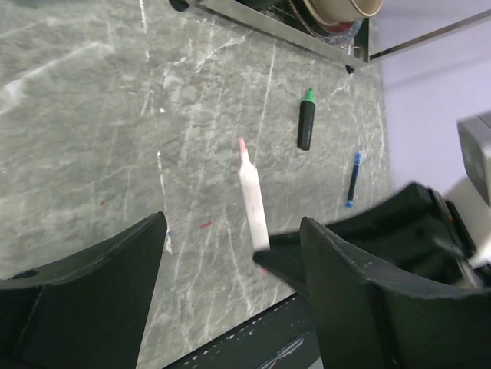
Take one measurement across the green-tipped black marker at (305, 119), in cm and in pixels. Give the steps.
Real span ~ 9.8 cm
Opposite edges: (303, 149), (309, 89)
Span in pixels = sqrt((309 - 303)**2 + (149 - 89)**2) = 60 px
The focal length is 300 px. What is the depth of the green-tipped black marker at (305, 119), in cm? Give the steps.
Depth = focal length * real span / span in pixels = 300 * 9.8 / 60 = 49.0 cm
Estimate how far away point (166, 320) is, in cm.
29.9
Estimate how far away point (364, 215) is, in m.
0.211
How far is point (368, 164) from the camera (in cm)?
62.8
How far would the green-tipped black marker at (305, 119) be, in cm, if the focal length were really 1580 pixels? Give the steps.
Depth = focal length * real span / span in pixels = 1580 * 9.8 / 60 = 258.1 cm
